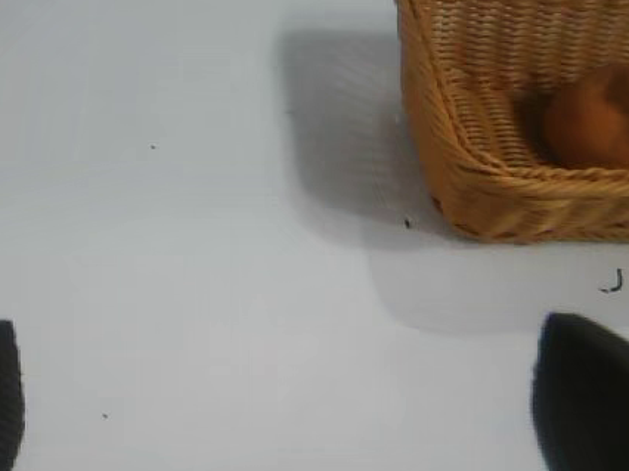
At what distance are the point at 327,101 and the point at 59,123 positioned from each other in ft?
0.589

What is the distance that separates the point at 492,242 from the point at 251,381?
0.548ft

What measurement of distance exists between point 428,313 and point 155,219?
0.546 feet

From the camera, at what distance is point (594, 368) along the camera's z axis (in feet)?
0.351

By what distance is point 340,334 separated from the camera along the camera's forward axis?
41.7cm

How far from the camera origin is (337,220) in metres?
0.465

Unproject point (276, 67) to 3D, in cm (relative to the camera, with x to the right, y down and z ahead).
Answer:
(-2.7, -12.1, 54.3)

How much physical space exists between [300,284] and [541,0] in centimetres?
25.6

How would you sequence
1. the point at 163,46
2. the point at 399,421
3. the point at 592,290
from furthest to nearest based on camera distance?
the point at 163,46 > the point at 592,290 > the point at 399,421

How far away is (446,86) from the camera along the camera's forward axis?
423 millimetres

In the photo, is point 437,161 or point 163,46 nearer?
point 437,161

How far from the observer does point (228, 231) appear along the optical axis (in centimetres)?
44.7

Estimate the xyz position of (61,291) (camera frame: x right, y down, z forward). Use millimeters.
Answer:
(-135, 30, 405)

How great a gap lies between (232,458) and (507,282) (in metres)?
0.193

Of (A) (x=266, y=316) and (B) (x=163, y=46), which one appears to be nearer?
(A) (x=266, y=316)

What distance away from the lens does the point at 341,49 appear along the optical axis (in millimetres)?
565

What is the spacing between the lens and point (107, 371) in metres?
0.382

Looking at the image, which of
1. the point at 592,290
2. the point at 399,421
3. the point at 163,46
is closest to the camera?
the point at 399,421

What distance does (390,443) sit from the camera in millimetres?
383

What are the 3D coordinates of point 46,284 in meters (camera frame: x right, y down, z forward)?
(-0.144, 0.026, 0.406)

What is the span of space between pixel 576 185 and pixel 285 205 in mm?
171

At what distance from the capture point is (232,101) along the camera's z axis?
515mm
